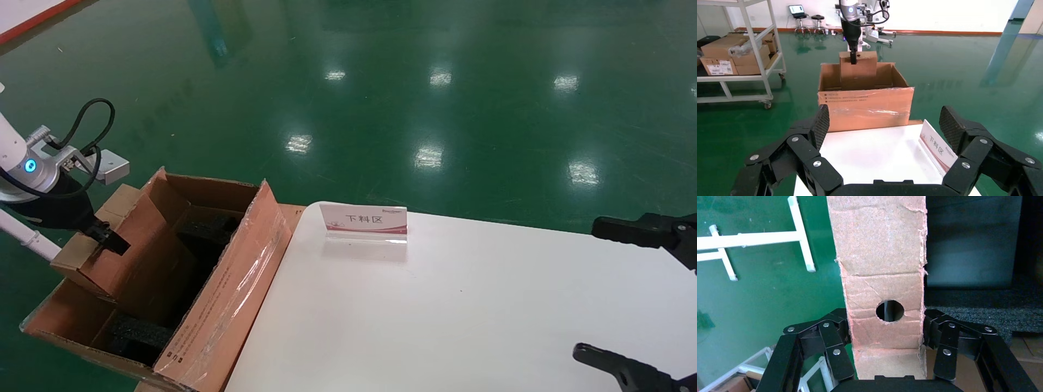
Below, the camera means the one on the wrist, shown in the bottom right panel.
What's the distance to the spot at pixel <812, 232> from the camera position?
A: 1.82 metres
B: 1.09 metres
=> B
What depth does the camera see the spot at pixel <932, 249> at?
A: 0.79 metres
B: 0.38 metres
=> B
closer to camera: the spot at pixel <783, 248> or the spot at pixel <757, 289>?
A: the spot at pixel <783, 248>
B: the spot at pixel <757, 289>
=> A
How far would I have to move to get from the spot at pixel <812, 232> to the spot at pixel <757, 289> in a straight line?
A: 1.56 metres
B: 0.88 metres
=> B
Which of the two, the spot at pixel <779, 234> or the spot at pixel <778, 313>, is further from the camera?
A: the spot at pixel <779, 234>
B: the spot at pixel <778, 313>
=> B
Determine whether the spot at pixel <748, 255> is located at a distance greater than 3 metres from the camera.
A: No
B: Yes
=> A
